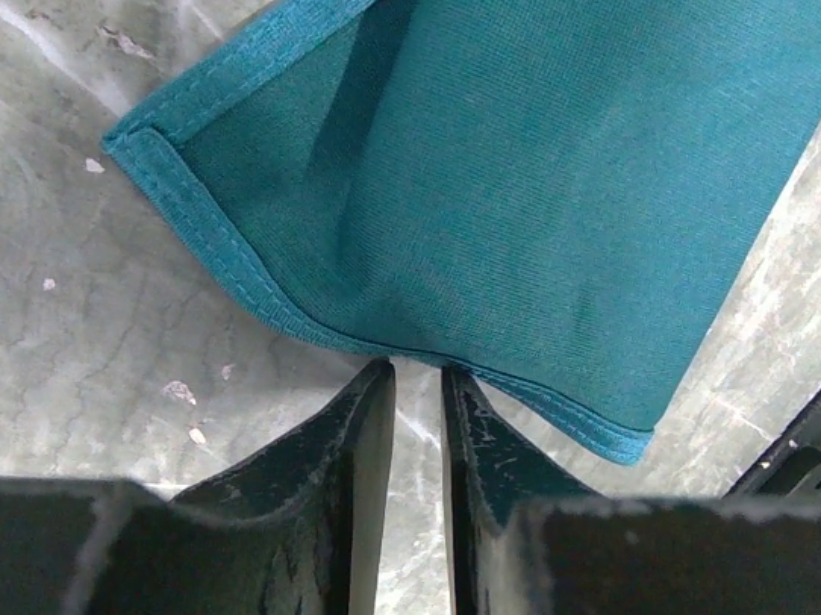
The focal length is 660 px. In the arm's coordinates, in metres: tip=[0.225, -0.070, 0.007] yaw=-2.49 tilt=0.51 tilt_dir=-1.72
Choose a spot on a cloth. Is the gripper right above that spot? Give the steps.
Cloth: at (467, 162)
Going straight down, the gripper lands at: (407, 357)
Offset right in the picture ≈ 0.003 m
Offset up in the picture ≈ 0.055 m
Picture right, in the arm's axes = (cos(yaw), sin(yaw)) = (cos(-2.49), sin(-2.49)) = (-0.795, -0.606)
Picture up, in the arm's axes = (-sin(yaw), cos(yaw)) = (0.606, -0.795)
Move = offset right × picture right + offset up × picture up = 0.003 × (-0.795, -0.606) + 0.055 × (0.606, -0.795) = (0.031, -0.046) m
New position = tip + move = (0.225, -0.070) + (0.031, -0.046) = (0.256, -0.116) m
Length of the move = √(0.031² + (-0.046)²) = 0.055 m
Lined up (within 0.02 m)? 0.055 ≥ 0.02, so no
